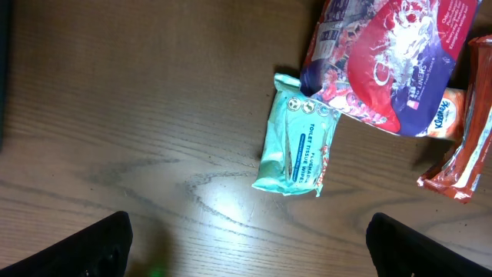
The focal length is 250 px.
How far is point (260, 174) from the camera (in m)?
0.263
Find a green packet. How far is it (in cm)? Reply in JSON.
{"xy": [303, 120], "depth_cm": 24.7}
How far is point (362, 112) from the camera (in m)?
0.212
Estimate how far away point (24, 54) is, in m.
0.246
